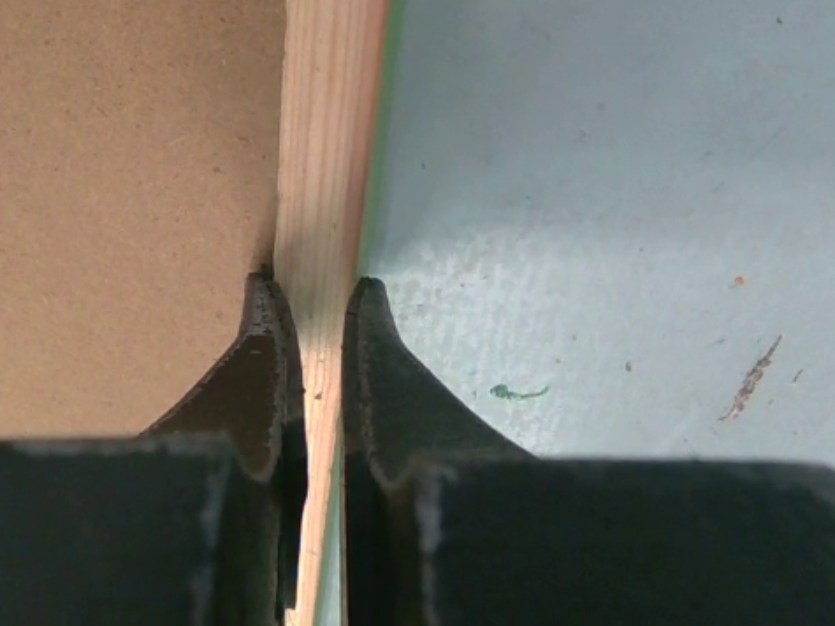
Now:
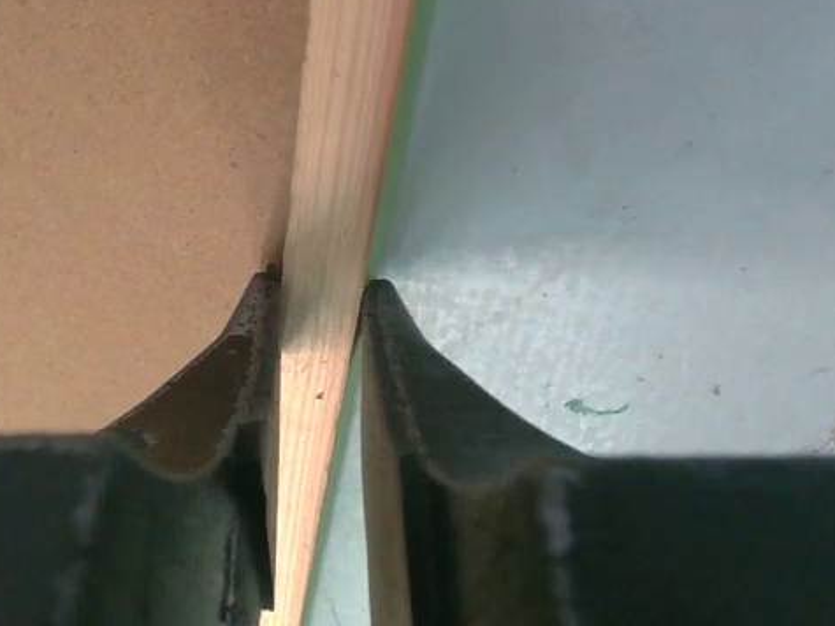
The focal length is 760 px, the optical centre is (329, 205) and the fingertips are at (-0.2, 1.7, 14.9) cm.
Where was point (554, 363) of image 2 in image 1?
[477, 350]
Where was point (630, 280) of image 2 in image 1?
[540, 266]
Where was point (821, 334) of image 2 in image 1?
[717, 307]
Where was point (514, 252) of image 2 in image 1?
[430, 245]
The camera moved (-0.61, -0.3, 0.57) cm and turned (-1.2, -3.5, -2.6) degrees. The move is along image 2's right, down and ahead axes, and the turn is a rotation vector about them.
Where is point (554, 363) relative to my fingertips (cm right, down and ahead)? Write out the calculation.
In image 1: (477, 350)
Lens distortion: small
With the camera's turn undone = (477, 350) rotated by (1.2, 3.5, 2.6) degrees = (519, 343)
Disparity in x = 519 - 554 = -35 px
Pixels from centre = 519 - 329 = 190 px
Depth = (focal length · move right - pixels from centre · move ahead) / disparity = (760 · (-0.61) - 190 · 0.57) / (-35) = (-463.6 - 108.3) / (-35) = -571.9 / (-35) = 16.3 cm
Right of the camera = (x - centre x) · depth / focal length = (554 - 329) · 16.3 / 760 = 4.8 cm
Down from the camera = (y - centre y) · depth / focal length = (363 - 205) · 16.3 / 760 = 3.4 cm
From the fingertips = (right, down, depth) - fingertips = (4.8, 3.4, 16.3) - (-0.2, 1.7, 14.9) = (5.0, 1.7, 1.4) cm
Between the fingers? no
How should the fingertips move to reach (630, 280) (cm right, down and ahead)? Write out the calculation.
In image 1: (540, 266)
Lens distortion: small
With the camera's turn undone = (540, 266) rotated by (1.2, 3.5, 2.6) degrees = (588, 262)
Disparity in x = 588 - 630 = -42 px
Pixels from centre = 588 - 329 = 259 px
Depth = (focal length · move right - pixels from centre · move ahead) / disparity = (760 · (-0.61) - 259 · 0.57) / (-42) = (-463.6 - 147.63) / (-42) = -611.23 / (-42) = 14.6 cm
Right of the camera = (x - centre x) · depth / focal length = (630 - 329) · 14.6 / 760 = 5.8 cm
Down from the camera = (y - centre y) · depth / focal length = (280 - 205) · 14.6 / 760 = 1.4 cm
From the fingertips = (right, down, depth) - fingertips = (5.8, 1.4, 14.6) - (-0.2, 1.7, 14.9) = (6.0, -0.3, -0.3) cm
Between the fingers? no
